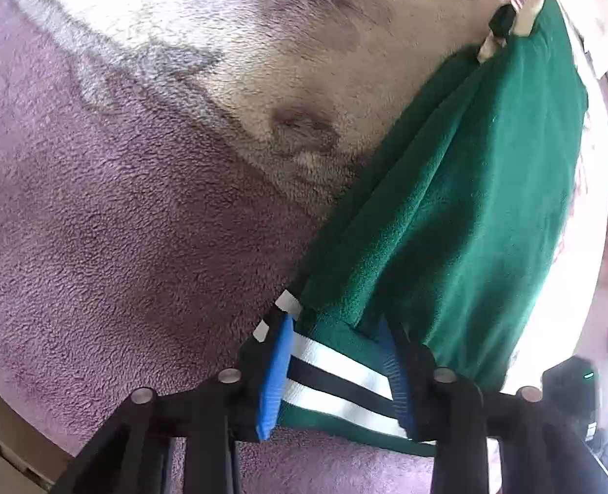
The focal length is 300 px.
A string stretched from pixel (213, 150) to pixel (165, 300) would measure 3 in.
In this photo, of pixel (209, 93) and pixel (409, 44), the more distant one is pixel (409, 44).
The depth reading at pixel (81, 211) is 5 in.
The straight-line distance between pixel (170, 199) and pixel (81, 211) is 2 in.
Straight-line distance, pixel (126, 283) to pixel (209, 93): 4 in.
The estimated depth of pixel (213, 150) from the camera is 6 in.
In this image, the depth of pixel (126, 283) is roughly 5 in.
